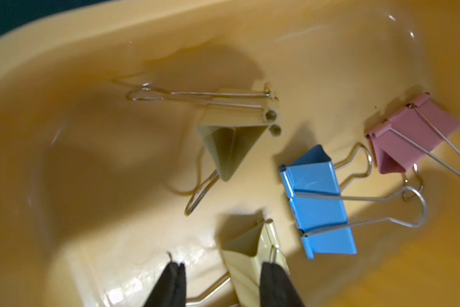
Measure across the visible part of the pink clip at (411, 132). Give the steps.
True span ≈ 4.9 cm
Endpoints: (376, 159), (442, 110)
Span in pixels = √((442 - 376)² + (159 - 110)²) = 82 px
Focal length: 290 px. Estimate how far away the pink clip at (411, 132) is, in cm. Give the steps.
Depth = focal length · true span / span in pixels = 290 · 4.9 / 82 = 17.3 cm
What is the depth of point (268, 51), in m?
0.143
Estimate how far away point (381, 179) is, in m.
0.179
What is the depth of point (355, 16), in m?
0.161
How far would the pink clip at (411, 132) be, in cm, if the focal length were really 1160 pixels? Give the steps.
Depth = focal length · true span / span in pixels = 1160 · 4.9 / 82 = 69.3 cm
